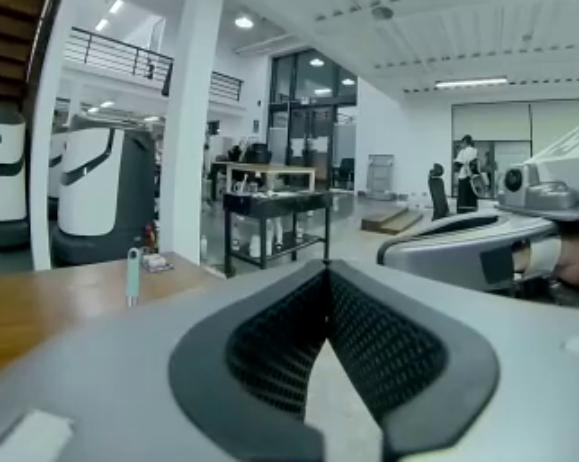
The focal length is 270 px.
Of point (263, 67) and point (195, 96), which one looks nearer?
point (195, 96)

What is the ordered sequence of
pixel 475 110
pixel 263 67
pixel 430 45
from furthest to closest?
1. pixel 263 67
2. pixel 475 110
3. pixel 430 45

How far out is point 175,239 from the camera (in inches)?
73.21

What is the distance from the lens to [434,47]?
2.73m

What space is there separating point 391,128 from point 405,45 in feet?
6.95

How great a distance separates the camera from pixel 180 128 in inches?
65.64

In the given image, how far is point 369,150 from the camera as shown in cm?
514.6

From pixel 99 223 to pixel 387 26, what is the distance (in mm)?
3449

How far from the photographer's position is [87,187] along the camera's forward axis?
5.565 ft

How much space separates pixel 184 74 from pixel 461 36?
326.8 centimetres

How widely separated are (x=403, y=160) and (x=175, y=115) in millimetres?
4536

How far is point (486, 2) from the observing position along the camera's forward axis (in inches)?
55.05

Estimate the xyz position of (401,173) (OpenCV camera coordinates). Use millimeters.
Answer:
(2242, -1057, 5062)

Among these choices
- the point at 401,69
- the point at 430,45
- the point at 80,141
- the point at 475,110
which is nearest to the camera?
the point at 80,141

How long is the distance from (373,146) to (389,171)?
2.013 ft

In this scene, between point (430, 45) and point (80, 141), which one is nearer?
point (80, 141)

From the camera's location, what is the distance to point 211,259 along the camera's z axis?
95.39 inches

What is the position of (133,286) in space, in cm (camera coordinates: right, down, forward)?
(-31.8, 13.0, 55.9)

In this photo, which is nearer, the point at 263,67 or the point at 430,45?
the point at 430,45

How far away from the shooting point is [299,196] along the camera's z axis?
233.3 cm

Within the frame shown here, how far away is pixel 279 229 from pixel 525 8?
133.97 inches

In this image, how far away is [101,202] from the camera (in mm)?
1779

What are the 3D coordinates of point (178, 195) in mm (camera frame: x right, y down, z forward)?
(-745, -210, 1797)
